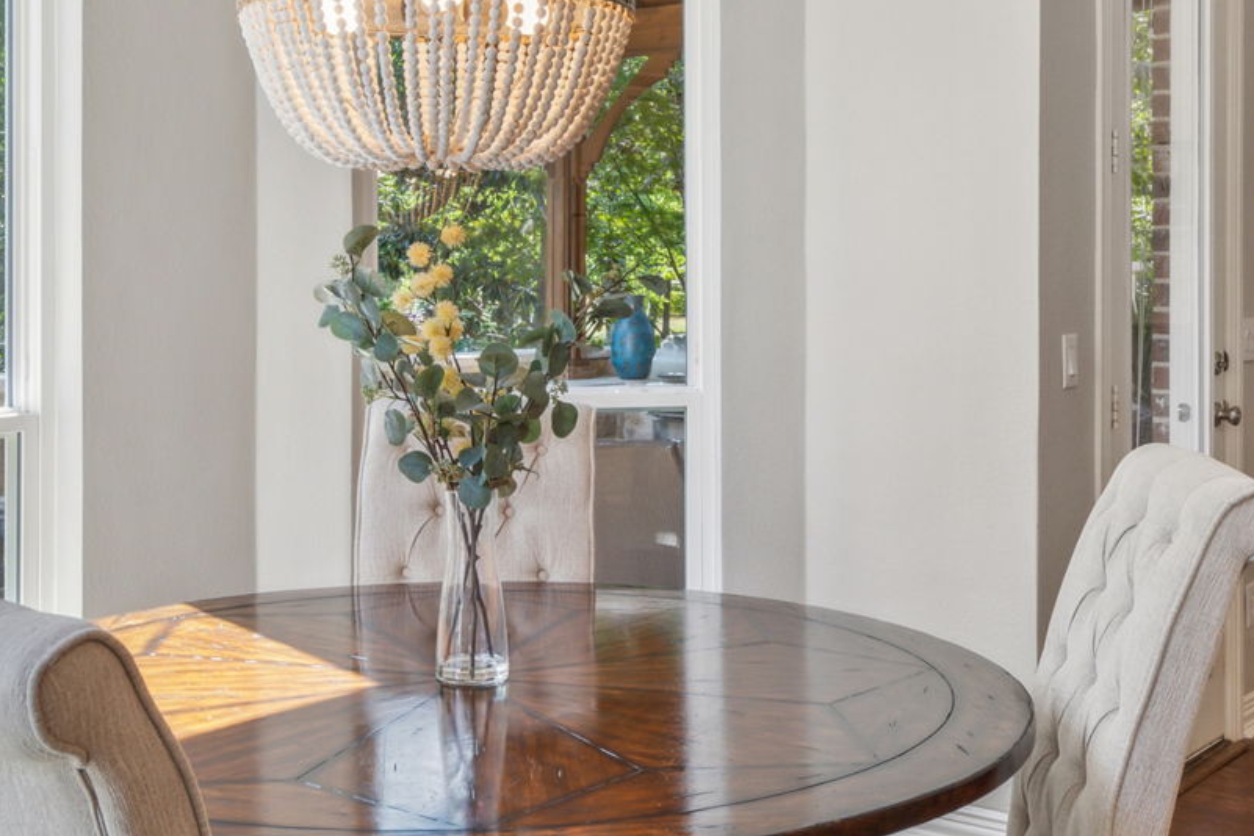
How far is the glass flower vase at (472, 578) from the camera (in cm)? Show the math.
Edges: (456, 490), (455, 686)
Real size: about 24.5 cm
Size in pixels = sqrt((456 - 455)^2 + (686 - 490)^2) = 196 px
Focal length: about 1780 px
Distance = focal length * real size / size in pixels = 1780 * 24.5 / 196 = 222.5 cm
